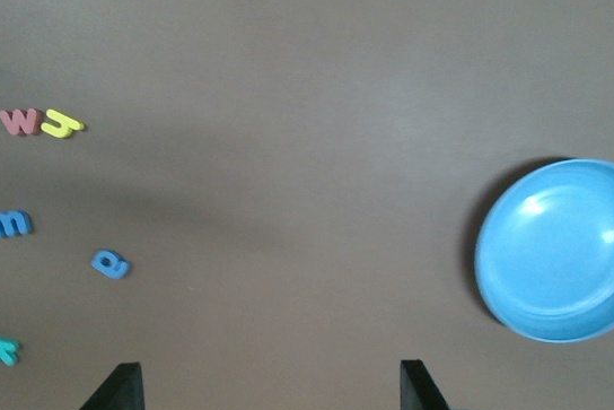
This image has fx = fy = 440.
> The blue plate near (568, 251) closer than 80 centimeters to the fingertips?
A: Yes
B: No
A
